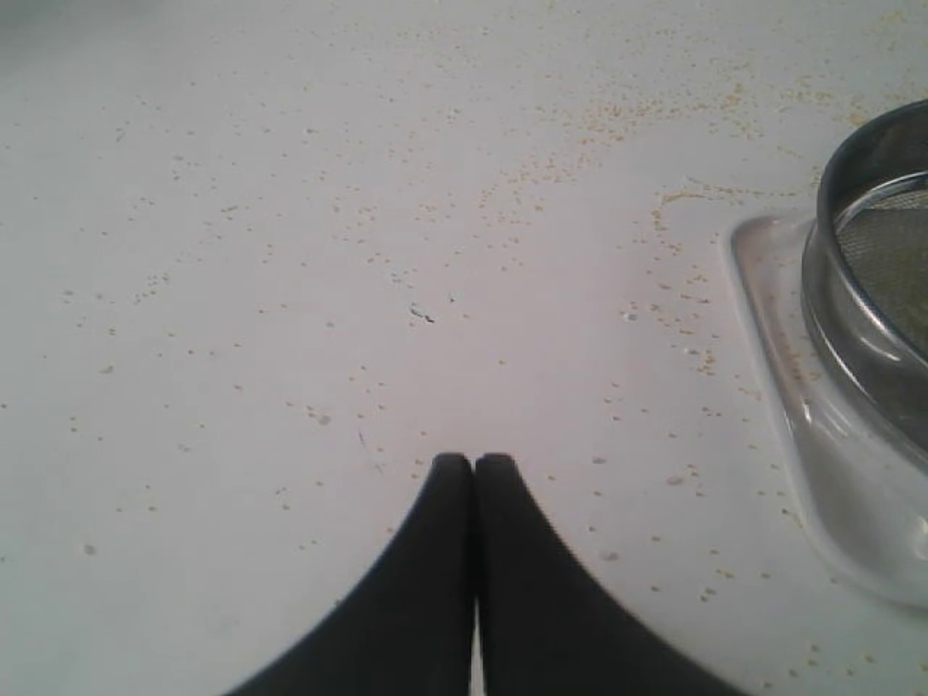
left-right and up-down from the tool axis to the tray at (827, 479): right: 127 millimeters / down: 71 millimeters
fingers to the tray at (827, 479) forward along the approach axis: 117 millimeters
